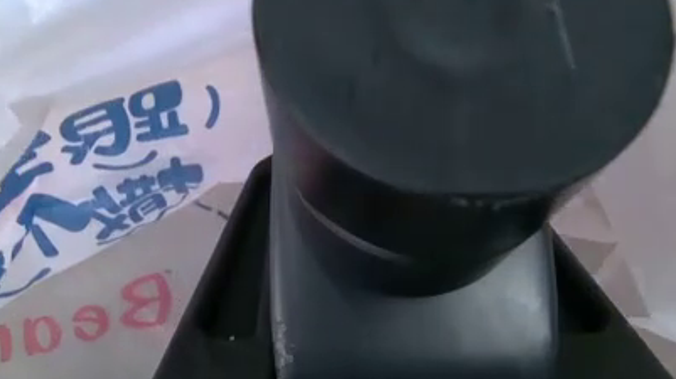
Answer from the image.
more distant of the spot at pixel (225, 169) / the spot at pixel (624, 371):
The spot at pixel (225, 169)
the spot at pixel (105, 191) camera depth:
15.2 centimetres
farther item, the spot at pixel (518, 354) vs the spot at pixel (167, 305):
The spot at pixel (167, 305)
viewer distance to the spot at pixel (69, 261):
15.9 centimetres
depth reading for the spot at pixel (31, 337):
15.8 centimetres
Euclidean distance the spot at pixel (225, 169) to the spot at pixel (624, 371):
12.0 centimetres
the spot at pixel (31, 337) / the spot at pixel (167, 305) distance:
4.0 centimetres
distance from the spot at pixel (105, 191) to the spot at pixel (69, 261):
2.6 centimetres
